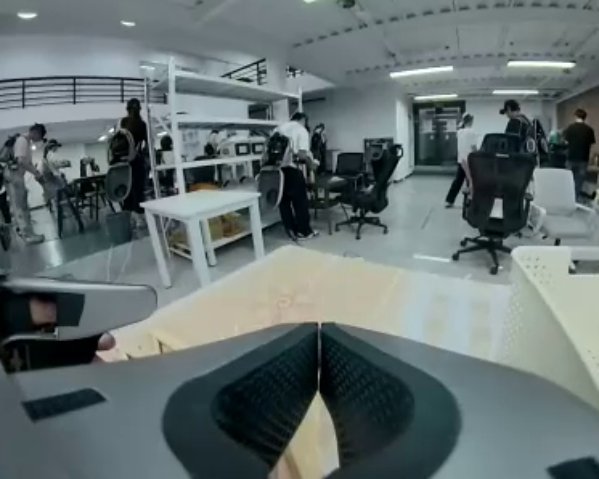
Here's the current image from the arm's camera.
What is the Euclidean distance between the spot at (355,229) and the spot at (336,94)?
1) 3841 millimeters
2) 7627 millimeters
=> 1
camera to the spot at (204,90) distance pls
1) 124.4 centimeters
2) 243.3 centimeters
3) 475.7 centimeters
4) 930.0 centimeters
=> 2
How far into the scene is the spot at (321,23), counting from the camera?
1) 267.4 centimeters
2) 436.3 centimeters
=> 1
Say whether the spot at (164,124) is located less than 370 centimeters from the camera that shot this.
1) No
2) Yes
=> 2
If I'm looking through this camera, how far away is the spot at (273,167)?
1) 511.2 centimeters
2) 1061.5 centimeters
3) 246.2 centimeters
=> 3
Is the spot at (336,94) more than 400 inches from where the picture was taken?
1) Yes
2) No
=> 2
